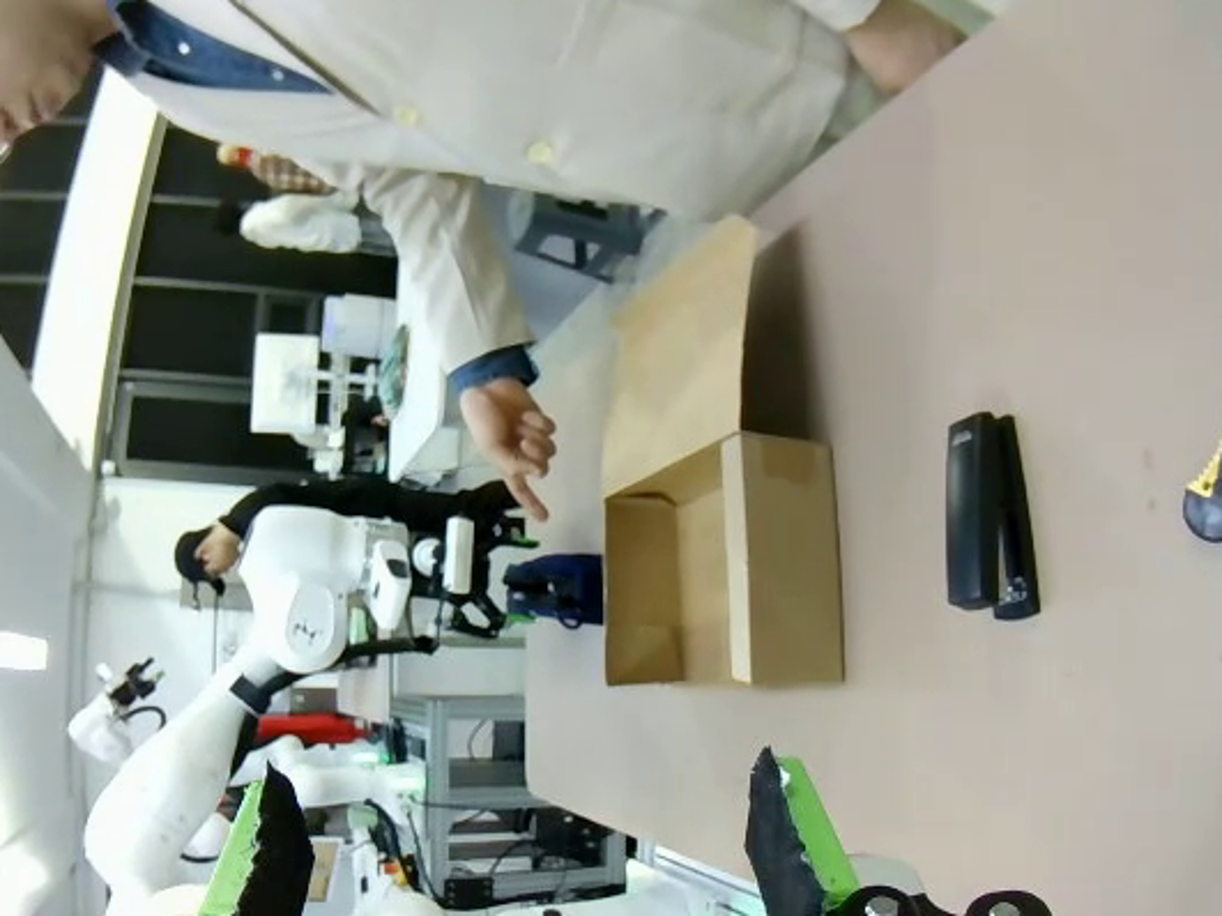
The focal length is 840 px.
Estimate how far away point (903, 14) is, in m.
0.52
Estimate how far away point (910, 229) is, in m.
0.52
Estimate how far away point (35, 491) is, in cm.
448.1
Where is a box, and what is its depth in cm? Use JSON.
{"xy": [765, 624], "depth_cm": 56.6}
